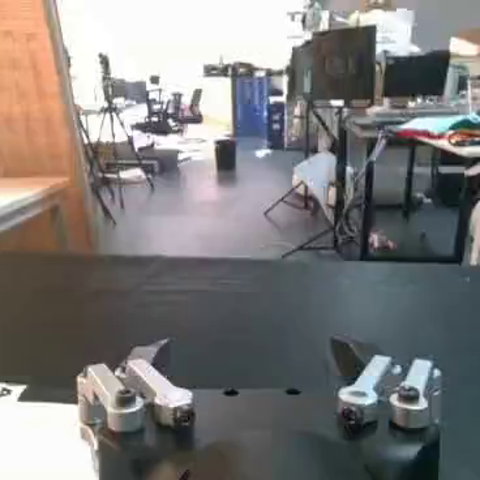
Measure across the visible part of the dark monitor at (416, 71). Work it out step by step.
True span: about 36.3 cm
Endpoints: (416, 55), (416, 95)
Apparent span = 95 - 55 = 40 px
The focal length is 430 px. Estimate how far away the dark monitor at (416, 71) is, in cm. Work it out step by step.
Distance = focal length * true span / apparent span = 430 * 36.3 / 40 = 390.2 cm
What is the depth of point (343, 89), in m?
2.12
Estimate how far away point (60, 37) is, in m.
1.01
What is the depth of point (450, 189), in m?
3.84
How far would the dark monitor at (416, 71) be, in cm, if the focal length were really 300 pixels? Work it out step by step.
Distance = focal length * true span / apparent span = 300 * 36.3 / 40 = 272.2 cm
